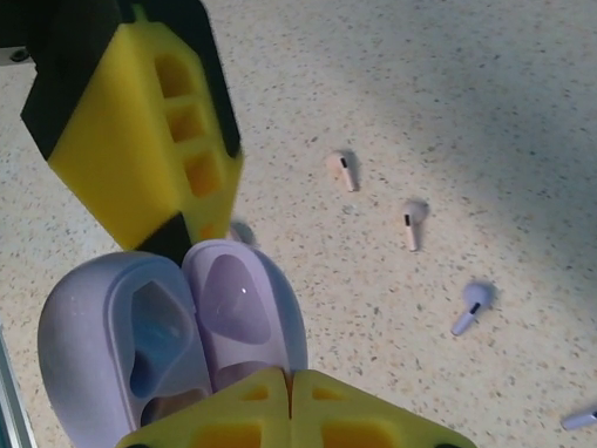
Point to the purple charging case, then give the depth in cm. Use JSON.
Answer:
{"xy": [171, 331], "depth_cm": 8.7}

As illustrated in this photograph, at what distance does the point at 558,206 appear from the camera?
285mm

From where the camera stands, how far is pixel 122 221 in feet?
0.38

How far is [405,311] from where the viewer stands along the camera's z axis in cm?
28.8

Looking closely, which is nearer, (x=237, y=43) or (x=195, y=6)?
(x=195, y=6)

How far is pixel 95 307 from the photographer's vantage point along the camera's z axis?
7.7 centimetres

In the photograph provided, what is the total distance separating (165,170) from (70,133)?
3.8 centimetres

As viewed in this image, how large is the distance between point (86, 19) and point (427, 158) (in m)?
0.26

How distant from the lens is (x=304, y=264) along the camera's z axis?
1.038 feet

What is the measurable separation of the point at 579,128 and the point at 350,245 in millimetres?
165

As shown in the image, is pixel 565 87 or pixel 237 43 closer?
pixel 565 87

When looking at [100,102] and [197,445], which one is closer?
[197,445]

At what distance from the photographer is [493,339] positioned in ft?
0.88

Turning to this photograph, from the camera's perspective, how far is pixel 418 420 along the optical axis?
7.0cm

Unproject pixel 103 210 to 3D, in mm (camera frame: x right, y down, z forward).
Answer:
(-52, -4, 120)

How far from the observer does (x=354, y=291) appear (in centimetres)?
30.1

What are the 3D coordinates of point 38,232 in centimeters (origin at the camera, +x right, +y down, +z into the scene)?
(-22.8, 0.8, 39.2)
